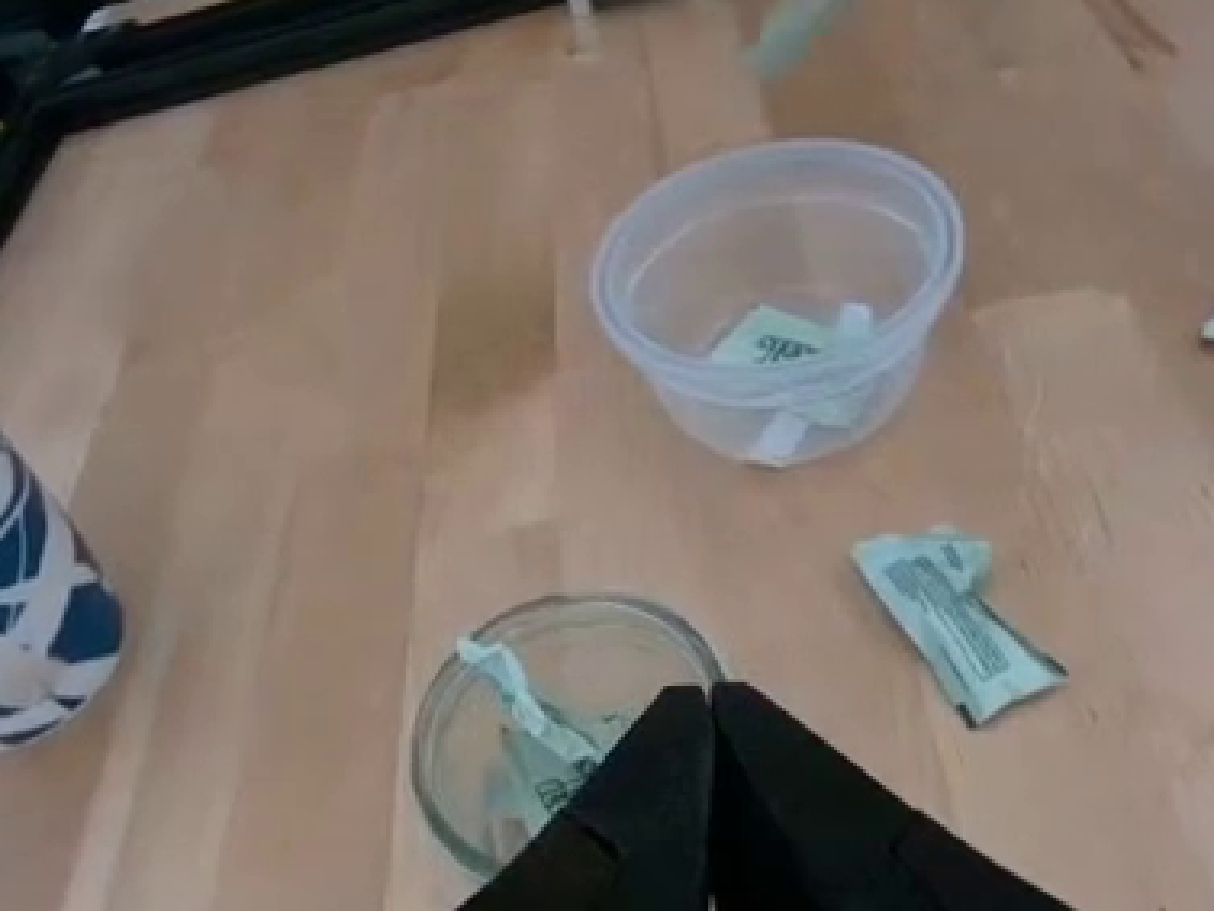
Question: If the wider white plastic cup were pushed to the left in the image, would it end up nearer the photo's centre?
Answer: Yes.

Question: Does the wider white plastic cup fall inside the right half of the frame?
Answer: Yes.

